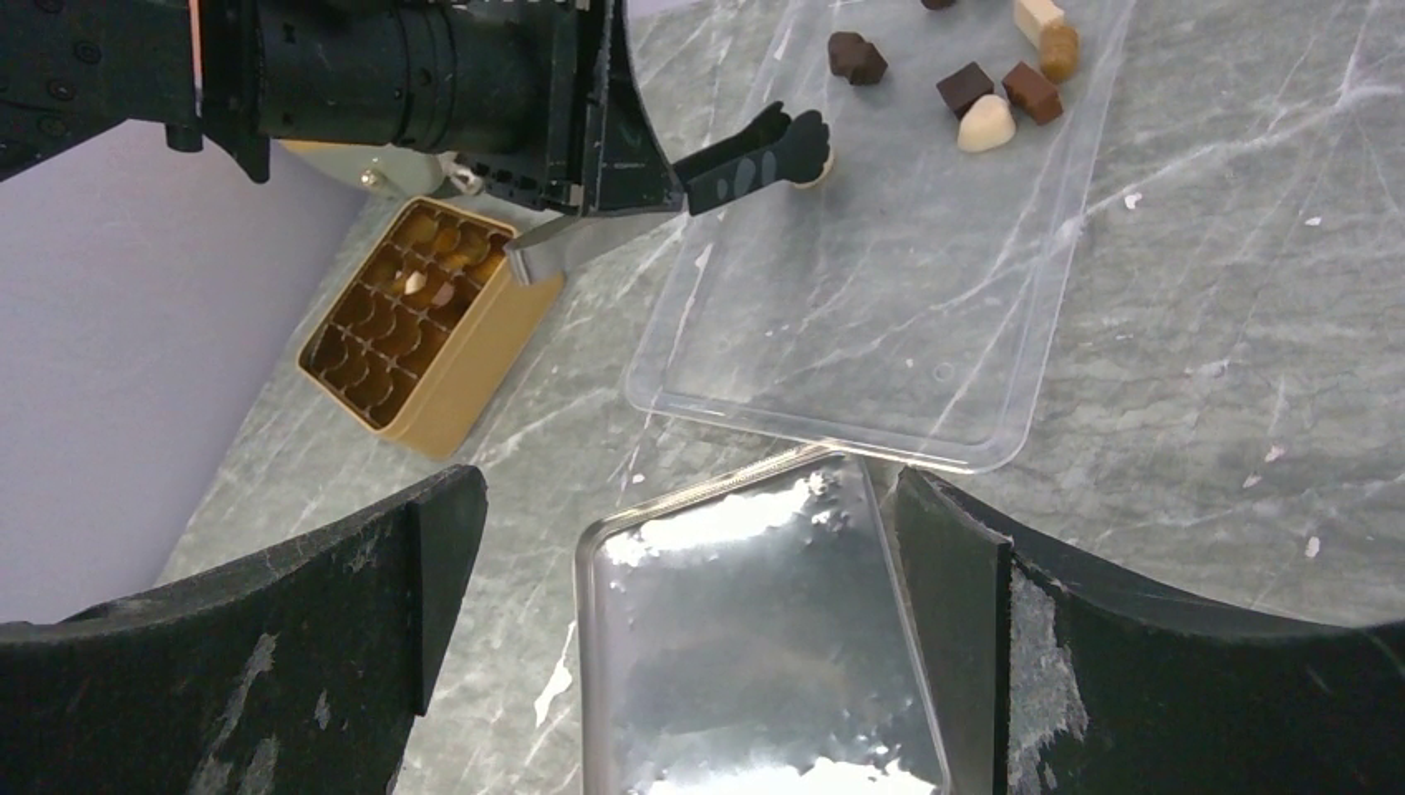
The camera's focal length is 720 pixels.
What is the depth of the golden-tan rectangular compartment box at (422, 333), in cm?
54.1
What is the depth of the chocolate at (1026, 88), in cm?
41.9
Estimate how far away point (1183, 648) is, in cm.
5.7
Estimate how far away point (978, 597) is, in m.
0.101
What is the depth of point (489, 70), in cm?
28.2
